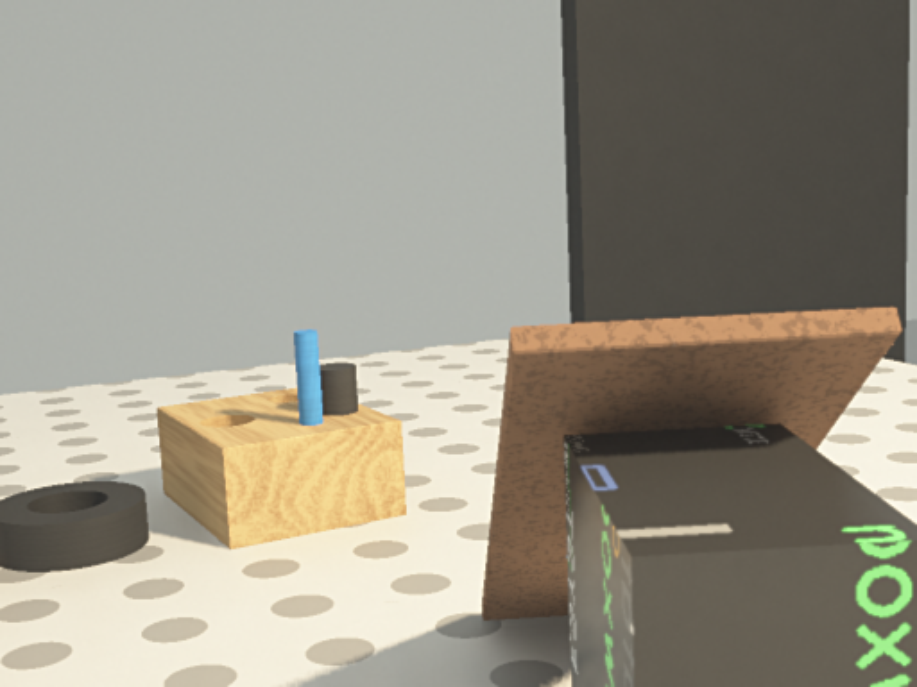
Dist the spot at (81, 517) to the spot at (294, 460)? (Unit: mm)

85

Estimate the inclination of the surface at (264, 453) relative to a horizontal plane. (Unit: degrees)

89

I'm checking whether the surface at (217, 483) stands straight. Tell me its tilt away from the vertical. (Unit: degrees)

0

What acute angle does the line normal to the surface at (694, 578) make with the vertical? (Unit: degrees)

90

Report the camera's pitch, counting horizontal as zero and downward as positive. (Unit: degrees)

9

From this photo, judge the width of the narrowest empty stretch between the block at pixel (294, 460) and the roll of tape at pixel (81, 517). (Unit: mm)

22

